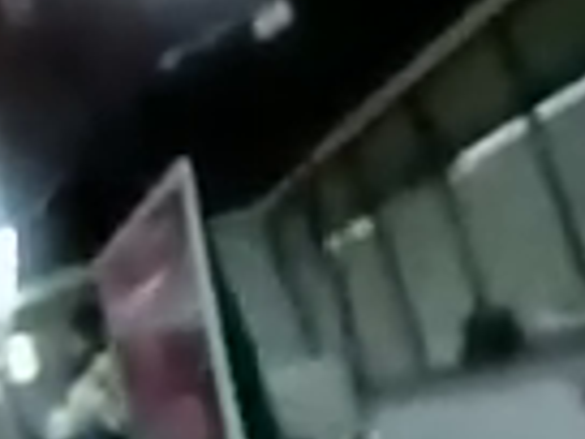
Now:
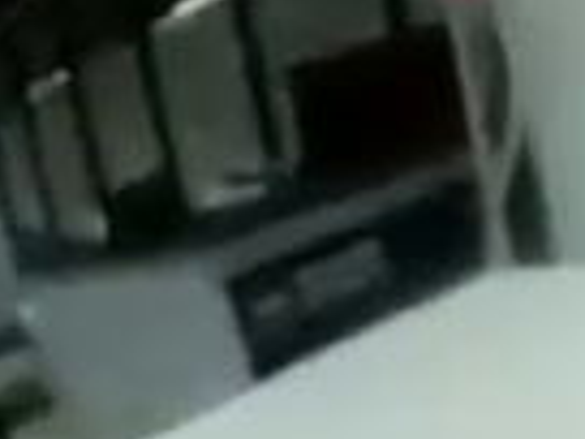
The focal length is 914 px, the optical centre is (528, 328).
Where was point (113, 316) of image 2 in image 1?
[460, 433]
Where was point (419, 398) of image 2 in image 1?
out of view
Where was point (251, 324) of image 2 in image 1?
out of view
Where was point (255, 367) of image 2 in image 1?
out of view
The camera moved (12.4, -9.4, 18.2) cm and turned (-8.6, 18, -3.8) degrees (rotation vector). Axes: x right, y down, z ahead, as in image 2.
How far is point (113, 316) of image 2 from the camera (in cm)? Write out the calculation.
In image 1: (460, 433)
Lens distortion: too large to triangulate
Depth ≈ 231.8 cm
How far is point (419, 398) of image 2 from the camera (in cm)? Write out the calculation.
In image 1: out of view, so can't triangulate
Depth ≈ 68.3 cm
